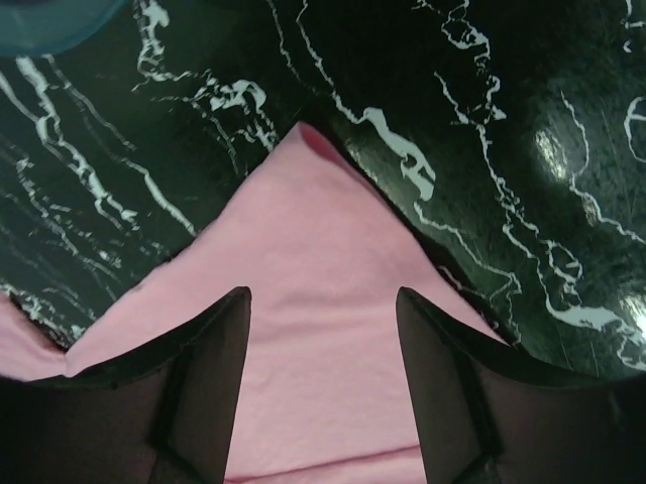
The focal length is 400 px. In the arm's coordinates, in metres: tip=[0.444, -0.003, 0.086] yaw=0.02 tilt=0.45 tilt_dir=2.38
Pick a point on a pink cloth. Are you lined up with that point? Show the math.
Pink cloth: pixel (306, 236)
Spot straight below the gripper: (368, 213)
Error right in the image ≈ -0.036 m
Error up in the image ≈ -0.020 m
Image right, in the arm's axes = (cos(yaw), sin(yaw)) = (cos(0.02), sin(0.02)) = (1.000, 0.020)
Image up, in the arm's axes = (-sin(yaw), cos(yaw)) = (-0.020, 1.000)
Move = error right × image right + error up × image up = -0.036 × (1.000, 0.020) + (-0.020) × (-0.020, 1.000) = (-0.036, -0.021) m
Goal = tip + move = (0.444, -0.003) + (-0.036, -0.021) = (0.408, -0.024) m
Length of the move = √((-0.036)² + (-0.021)²) = 0.042 m
Lined up (within 0.02 m)? 0.042 ≥ 0.02, so no
